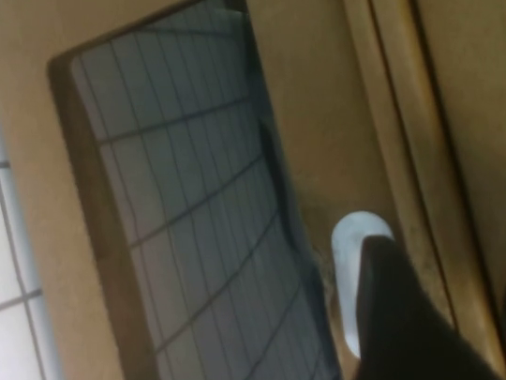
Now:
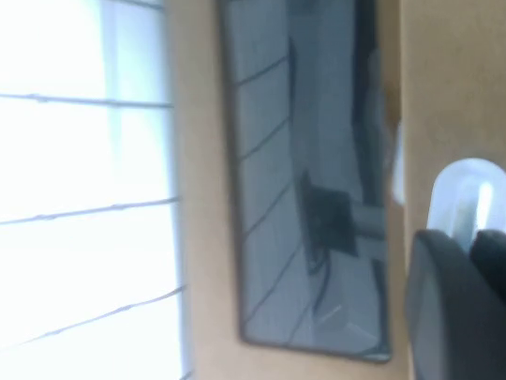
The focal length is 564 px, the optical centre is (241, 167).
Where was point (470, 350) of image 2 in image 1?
on the gripper
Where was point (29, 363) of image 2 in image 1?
out of view
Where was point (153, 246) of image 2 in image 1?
out of view
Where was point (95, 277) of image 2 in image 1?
out of view
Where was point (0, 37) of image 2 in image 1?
out of view
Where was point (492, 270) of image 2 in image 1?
on the gripper
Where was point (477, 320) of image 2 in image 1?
on the gripper
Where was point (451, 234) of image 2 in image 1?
moved
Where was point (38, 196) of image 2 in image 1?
out of view
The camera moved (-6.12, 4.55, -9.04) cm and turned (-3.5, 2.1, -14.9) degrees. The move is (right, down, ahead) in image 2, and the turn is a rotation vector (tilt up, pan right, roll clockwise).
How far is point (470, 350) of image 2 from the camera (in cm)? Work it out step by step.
Match in image 1: it moves with the camera, so can't triangulate
Estimated depth: about 7.5 cm
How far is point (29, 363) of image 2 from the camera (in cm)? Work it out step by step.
Match in image 1: out of view, so can't triangulate
Estimated depth: about 22.8 cm
